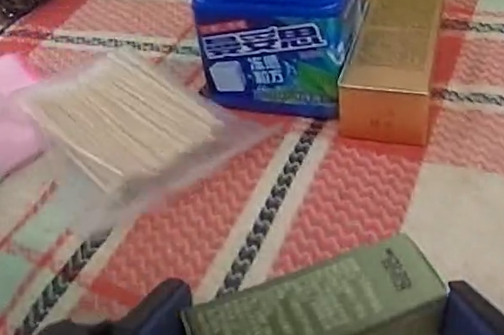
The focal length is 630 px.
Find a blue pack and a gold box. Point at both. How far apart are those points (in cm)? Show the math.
Blue pack: pixel (280, 1), depth ≈ 20.7 cm
Gold box: pixel (384, 81), depth ≈ 21.1 cm
Offset across the image ≈ 4.4 cm
Depth offset = 21.1 - 20.7 = 0.4 cm
Straight-line distance = √(offset across the image² + depth offset²) = √(4.4² + 0.4²) = 4.4 cm
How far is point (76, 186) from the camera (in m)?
0.216
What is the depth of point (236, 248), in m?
0.189
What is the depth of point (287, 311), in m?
0.129
